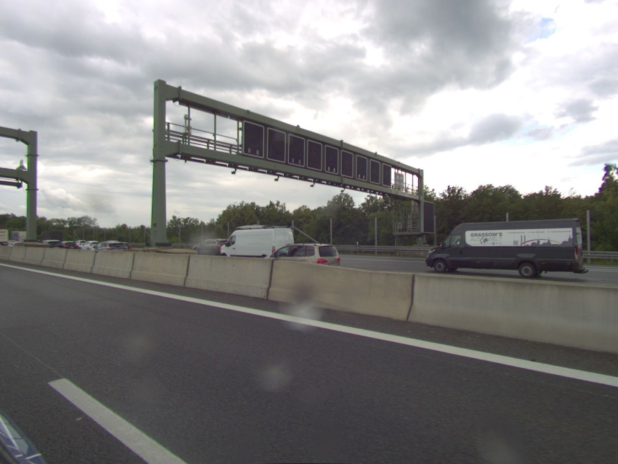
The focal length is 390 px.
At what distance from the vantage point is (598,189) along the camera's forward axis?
61209 millimetres

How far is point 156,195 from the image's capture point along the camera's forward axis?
17048 mm

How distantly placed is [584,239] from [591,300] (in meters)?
13.9

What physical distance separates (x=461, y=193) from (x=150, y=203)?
6154 centimetres

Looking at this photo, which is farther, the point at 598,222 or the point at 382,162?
the point at 598,222

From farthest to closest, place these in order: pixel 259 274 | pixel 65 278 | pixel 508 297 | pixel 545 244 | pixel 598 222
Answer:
pixel 598 222 > pixel 545 244 > pixel 65 278 > pixel 259 274 > pixel 508 297

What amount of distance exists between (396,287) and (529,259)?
13.7 metres

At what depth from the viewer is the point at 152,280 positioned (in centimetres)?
1230

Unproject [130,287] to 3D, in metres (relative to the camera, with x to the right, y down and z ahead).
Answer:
(-5.39, 1.61, 11.60)

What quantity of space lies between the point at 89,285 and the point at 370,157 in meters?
23.3

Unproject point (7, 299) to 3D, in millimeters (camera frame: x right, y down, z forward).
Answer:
(-7275, 1579, 9282)

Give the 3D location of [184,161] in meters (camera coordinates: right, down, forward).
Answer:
(-6.45, -3.53, 19.85)

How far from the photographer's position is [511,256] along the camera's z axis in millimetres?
18232

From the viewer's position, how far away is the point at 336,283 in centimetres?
771

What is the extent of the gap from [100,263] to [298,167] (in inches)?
515

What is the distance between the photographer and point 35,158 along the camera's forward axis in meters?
30.4

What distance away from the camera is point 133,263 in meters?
13.4

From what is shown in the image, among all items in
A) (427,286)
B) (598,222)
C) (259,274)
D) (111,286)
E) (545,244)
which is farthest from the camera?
(598,222)

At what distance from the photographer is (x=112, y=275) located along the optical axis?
14.2 meters

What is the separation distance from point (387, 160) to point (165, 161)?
20.4 m

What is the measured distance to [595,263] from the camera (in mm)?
16108

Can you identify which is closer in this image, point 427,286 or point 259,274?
point 427,286

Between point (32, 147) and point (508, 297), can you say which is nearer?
point (508, 297)
